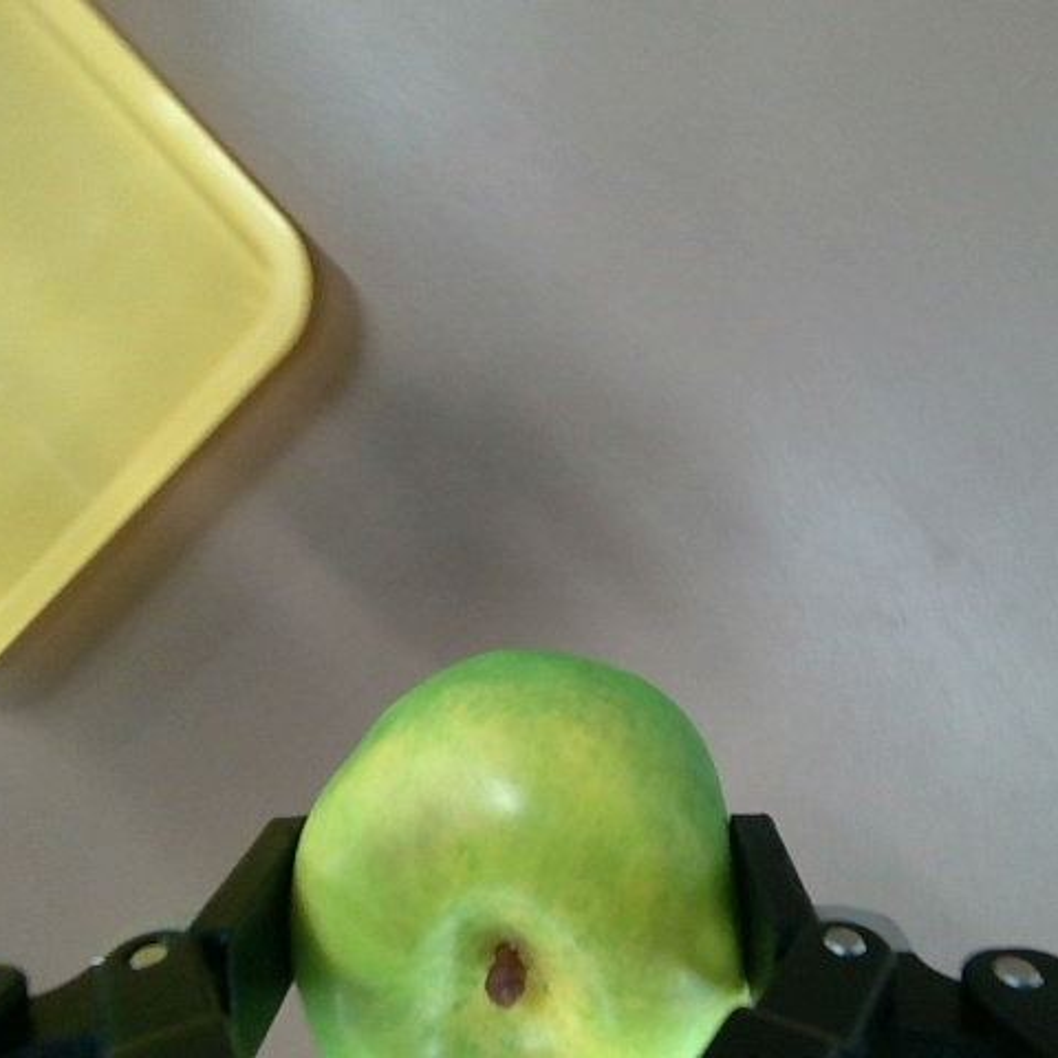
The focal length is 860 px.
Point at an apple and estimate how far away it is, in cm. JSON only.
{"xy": [516, 882], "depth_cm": 12.4}
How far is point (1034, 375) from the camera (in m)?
0.32
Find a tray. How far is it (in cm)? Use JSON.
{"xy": [84, 281], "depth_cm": 36.6}
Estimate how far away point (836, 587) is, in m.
0.33
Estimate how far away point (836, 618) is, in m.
0.33
